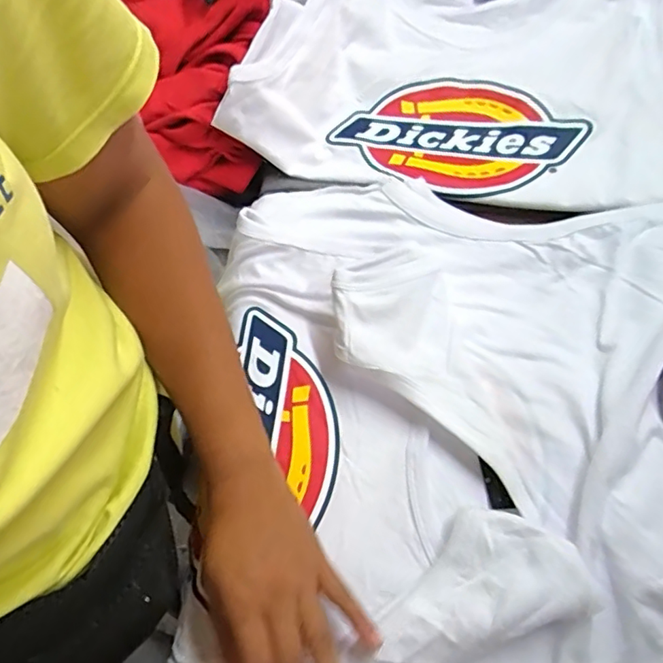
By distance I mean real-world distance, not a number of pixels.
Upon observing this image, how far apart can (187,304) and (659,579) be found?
1.131 ft

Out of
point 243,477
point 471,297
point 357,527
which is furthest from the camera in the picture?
point 471,297

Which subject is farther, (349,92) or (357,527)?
(349,92)

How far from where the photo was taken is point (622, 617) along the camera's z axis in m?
0.355

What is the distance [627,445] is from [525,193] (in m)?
0.257

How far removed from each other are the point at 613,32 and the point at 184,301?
604 millimetres

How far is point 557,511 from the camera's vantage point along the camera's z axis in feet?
1.274

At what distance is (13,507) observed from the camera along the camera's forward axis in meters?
0.226

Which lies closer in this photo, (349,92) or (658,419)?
(658,419)

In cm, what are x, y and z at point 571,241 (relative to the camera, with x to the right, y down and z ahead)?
(20.8, -7.9, 48.6)

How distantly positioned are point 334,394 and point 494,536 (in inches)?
6.05

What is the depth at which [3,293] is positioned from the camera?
193 mm

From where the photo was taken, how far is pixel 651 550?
1.179 ft

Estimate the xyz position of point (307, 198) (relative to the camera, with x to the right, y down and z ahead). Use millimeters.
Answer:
(-24, -129, 530)

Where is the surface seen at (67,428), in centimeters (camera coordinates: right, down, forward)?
(-12.9, 4.7, 25.7)

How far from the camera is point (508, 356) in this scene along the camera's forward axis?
1.481 feet

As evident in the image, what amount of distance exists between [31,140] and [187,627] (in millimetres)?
325

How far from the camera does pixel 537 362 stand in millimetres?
446

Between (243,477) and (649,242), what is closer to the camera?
(243,477)

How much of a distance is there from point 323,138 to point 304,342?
233mm

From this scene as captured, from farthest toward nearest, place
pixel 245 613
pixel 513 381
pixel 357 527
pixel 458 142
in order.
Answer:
pixel 458 142
pixel 513 381
pixel 357 527
pixel 245 613

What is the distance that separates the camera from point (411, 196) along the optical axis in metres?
0.502

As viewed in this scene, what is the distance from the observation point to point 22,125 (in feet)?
0.771
